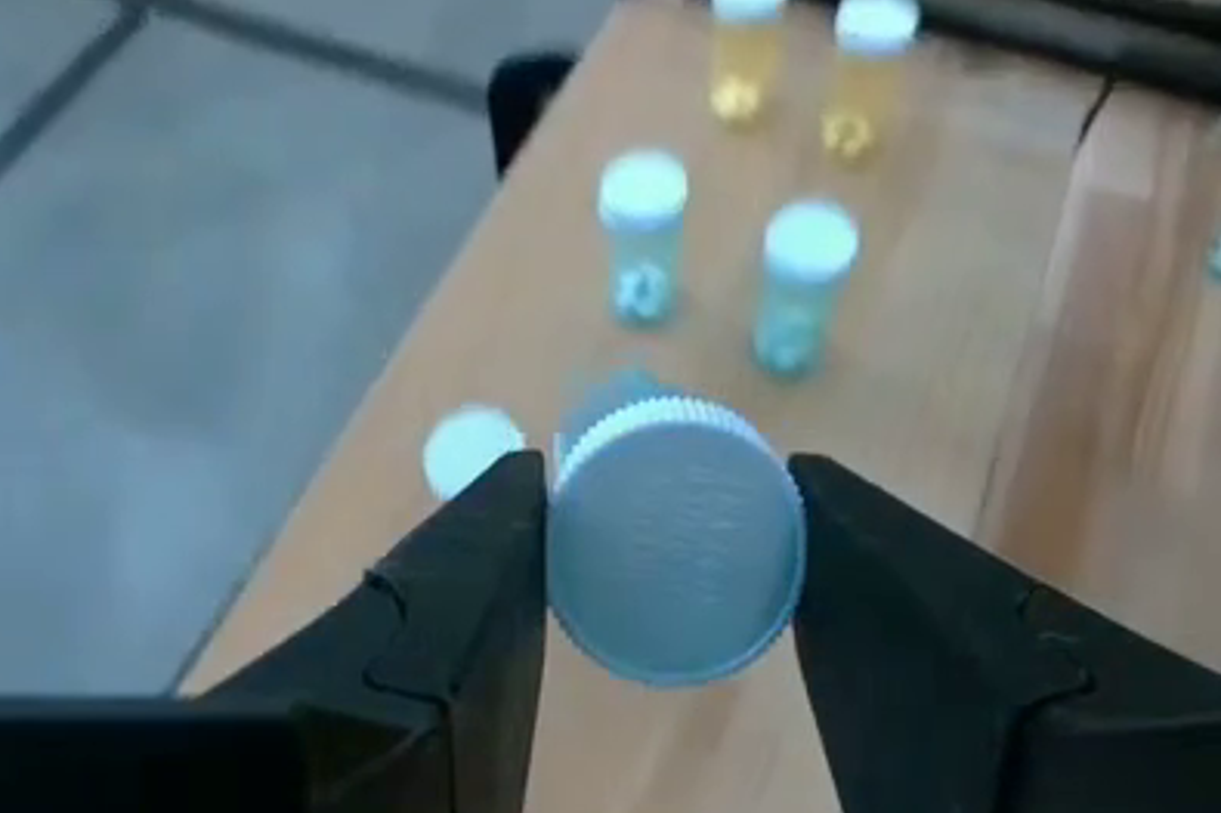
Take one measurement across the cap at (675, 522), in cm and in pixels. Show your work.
Actual size ≈ 2.7 cm
Edge pixels: (675, 397), (675, 684)
Apparent size = 684 − 397 = 287 px
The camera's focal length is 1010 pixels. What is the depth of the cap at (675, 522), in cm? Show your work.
Depth = focal length × actual size ÷ apparent size = 1010 × 2.7 ÷ 287 = 9.5 cm
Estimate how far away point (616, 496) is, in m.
0.094
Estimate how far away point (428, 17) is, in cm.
185.3
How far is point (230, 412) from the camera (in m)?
1.422
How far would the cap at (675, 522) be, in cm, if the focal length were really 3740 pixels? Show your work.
Depth = focal length × actual size ÷ apparent size = 3740 × 2.7 ÷ 287 = 35.2 cm
